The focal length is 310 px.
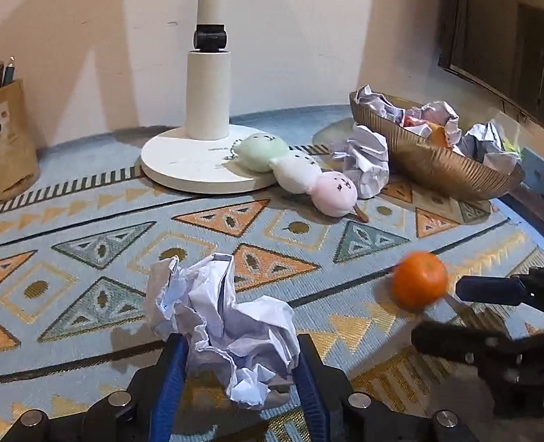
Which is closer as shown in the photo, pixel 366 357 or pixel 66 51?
pixel 366 357

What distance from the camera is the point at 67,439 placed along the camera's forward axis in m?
0.048

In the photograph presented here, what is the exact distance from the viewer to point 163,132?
1.081 feet

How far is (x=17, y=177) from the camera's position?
0.742 ft

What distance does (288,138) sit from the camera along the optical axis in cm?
39.7

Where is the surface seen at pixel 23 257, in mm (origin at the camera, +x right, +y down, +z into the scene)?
(-183, 21, 169)

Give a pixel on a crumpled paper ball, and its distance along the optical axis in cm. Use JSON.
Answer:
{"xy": [225, 324], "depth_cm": 10.9}

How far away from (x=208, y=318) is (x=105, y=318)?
79 millimetres

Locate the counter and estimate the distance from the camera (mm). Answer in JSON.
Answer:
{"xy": [42, 379], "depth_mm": 105}

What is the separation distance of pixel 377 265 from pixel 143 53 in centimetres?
33.2

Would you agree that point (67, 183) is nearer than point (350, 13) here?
Yes

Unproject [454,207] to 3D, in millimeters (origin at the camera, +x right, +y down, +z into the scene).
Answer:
(220, -23, 319)

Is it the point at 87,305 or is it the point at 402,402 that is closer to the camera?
the point at 402,402

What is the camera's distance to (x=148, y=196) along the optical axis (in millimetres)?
247

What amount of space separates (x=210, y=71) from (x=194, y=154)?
0.294 ft

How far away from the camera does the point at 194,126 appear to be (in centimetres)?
31.1

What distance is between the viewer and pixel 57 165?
0.939 ft

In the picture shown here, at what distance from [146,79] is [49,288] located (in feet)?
0.890

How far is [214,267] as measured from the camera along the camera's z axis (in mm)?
125

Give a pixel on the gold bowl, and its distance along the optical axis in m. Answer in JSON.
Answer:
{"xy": [433, 166], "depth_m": 0.281}
